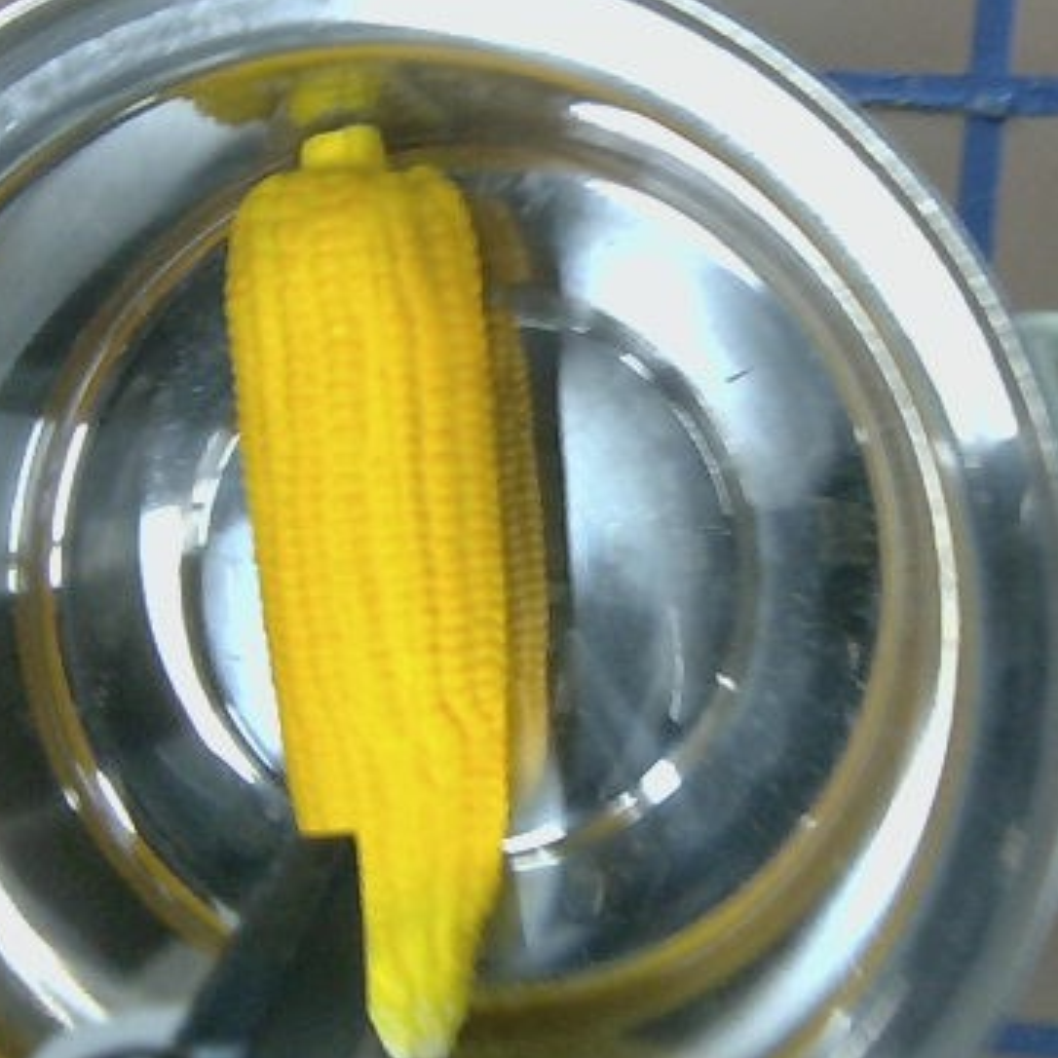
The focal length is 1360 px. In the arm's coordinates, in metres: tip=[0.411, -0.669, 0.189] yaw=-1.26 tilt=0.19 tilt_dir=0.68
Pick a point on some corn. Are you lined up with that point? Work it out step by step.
Corn: pixel (372, 360)
Where the gripper would land: (771, 674)
Error right in the image ≈ -0.075 m
Error up in the image ≈ 0.067 m
Image right, in the arm's axes = (cos(yaw), sin(yaw)) = (cos(-1.26), sin(-1.26)) = (0.306, -0.952)
Image up, in the arm's axes = (-sin(yaw), cos(yaw)) = (0.952, 0.306)
Move = error right * image right + error up * image up = -0.075 * (0.306, -0.952) + 0.067 * (0.952, 0.306) = (0.041, 0.092) m
New position = tip + move = (0.411, -0.669) + (0.041, 0.092) = (0.452, -0.577) m
Length of the move = sqrt(0.041^2 + 0.092^2) = 0.101 m
Lined up (within 0.02 m)? 0.101 >= 0.02, so no
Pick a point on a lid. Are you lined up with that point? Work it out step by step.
Lid: pixel (7, 808)
Where the gripper would land: (771, 674)
Error right in the image ≈ -0.157 m
Error up in the image ≈ -0.021 m
Image right, in the arm's axes = (cos(yaw), sin(yaw)) = (cos(-1.26), sin(-1.26)) = (0.306, -0.952)
Image up, in the arm's axes = (-sin(yaw), cos(yaw)) = (0.952, 0.306)
Move = error right * image right + error up * image up = -0.157 * (0.306, -0.952) + (-0.021) * (0.952, 0.306) = (-0.068, 0.143) m
New position = tip + move = (0.411, -0.669) + (-0.068, 0.143) = (0.343, -0.526) m
Length of the move = sqrt((-0.068)^2 + 0.143^2) = 0.158 m
Lined up (within 0.02 m)? 0.158 >= 0.02, so no
